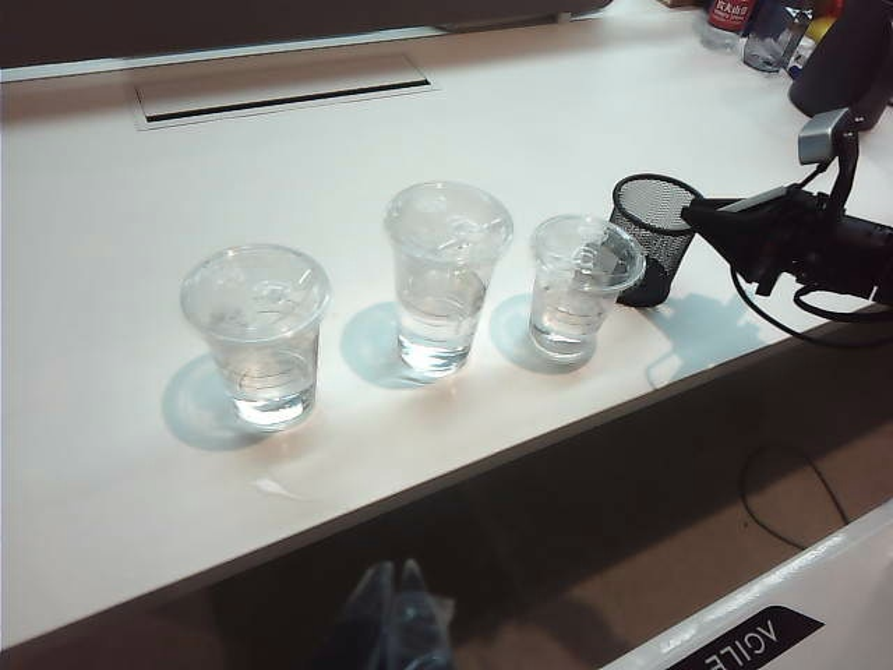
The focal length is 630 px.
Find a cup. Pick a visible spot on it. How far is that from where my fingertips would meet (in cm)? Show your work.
Where the fingertips would meet: pixel (396, 590), depth ≈ 9.5 cm
Cup: pixel (256, 299), depth ≈ 42.6 cm
Ahead = object depth − fingertip depth = 42.6 − 9.5 = 33.1 cm
Right of the fingertips ≈ -12.7 cm
Down from the fingertips ≈ -6.3 cm
Distance = √(ahead² + right² + down²) = √(33.1² + (-12.7)² + (-6.3)²) = 36.0 cm
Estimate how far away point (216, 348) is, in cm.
42.1
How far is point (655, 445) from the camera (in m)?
1.397
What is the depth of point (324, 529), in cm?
45.8
